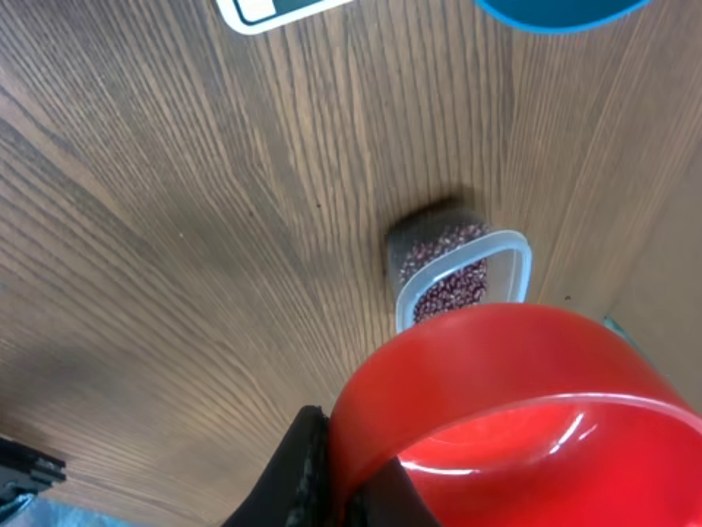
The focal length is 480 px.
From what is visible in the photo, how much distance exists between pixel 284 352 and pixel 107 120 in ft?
0.968

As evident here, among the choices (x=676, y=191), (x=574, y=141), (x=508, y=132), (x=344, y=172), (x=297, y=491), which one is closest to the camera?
(x=297, y=491)

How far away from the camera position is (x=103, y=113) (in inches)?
9.52

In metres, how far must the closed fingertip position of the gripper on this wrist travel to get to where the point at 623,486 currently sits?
0.072

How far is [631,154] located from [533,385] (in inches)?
19.48

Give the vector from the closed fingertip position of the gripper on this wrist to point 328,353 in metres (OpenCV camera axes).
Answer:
(-0.023, 0.064, 0.426)

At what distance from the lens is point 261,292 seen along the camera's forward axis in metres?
0.399

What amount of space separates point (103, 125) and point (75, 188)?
4.4 cm

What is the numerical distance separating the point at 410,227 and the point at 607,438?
0.288 metres

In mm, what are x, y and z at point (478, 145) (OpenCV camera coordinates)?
(100, -93, 375)

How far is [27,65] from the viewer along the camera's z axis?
0.213 meters

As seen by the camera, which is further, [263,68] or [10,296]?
[10,296]

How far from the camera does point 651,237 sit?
2.106 ft

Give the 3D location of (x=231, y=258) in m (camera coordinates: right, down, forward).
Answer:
(-0.090, -0.004, 0.356)

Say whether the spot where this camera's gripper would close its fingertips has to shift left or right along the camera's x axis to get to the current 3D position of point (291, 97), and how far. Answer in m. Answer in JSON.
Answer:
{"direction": "left", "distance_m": 0.033}

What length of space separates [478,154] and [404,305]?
13.5cm

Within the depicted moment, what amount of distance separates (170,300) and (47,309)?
0.081m

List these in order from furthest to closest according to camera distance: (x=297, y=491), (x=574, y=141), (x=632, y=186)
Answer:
(x=632, y=186)
(x=574, y=141)
(x=297, y=491)

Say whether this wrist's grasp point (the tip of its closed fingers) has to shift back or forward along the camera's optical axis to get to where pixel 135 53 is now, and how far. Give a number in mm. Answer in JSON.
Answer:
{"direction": "forward", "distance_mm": 132}

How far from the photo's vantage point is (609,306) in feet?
2.595

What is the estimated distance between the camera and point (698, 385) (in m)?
0.667

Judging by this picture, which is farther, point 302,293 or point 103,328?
point 302,293

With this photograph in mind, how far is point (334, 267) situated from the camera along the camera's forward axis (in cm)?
41.3

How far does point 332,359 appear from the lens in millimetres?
534

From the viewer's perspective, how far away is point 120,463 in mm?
512

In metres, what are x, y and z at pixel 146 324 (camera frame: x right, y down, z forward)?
(-0.160, 0.048, 0.370)

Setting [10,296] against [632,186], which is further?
[632,186]
